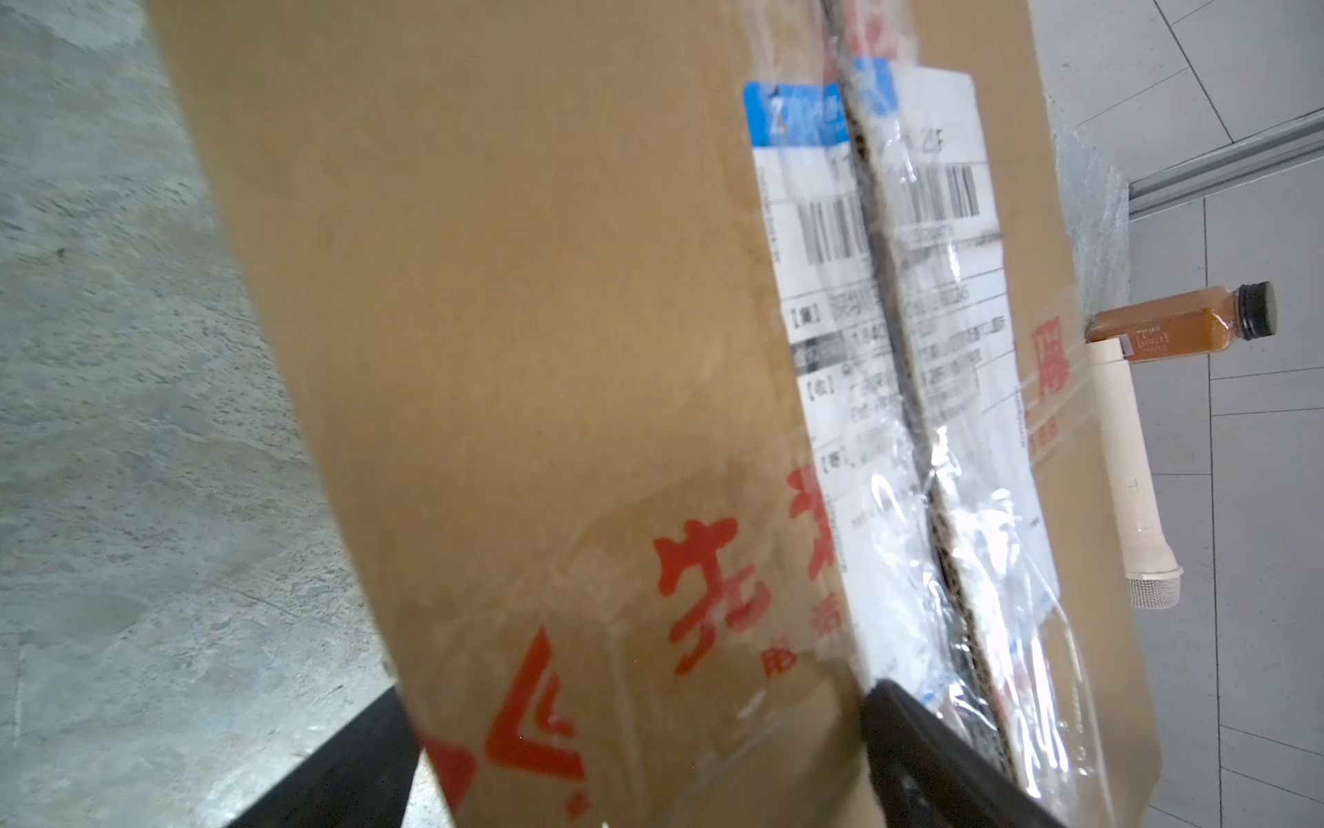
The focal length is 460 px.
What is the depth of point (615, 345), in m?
0.070
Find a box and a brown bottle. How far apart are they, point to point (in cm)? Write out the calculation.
Box: at (480, 174), depth ≈ 6.0 cm
Brown bottle: at (1179, 317), depth ≈ 40.3 cm
Difference across the image ≈ 49.7 cm
Depth difference = 40.3 - 6.0 = 34.3 cm
Total distance = √(difference across the image² + depth difference²) = √(49.7² + 34.3²) = 60.4 cm
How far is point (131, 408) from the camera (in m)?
0.131
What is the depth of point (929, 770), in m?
0.071
